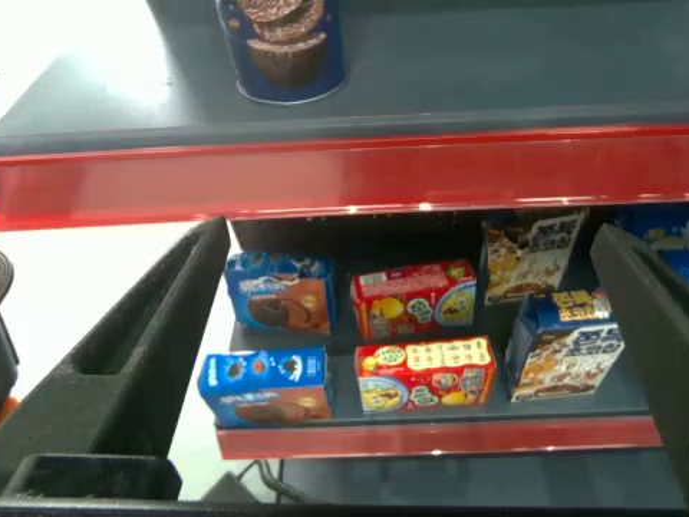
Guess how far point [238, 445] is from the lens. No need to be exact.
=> ~57 centimetres
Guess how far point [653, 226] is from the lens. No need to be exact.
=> ~54 centimetres
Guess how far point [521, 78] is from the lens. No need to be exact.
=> ~26 centimetres
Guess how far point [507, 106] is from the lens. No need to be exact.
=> ~24 centimetres
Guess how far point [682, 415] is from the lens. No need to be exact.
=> ~9 centimetres
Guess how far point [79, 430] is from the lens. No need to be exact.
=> ~7 centimetres
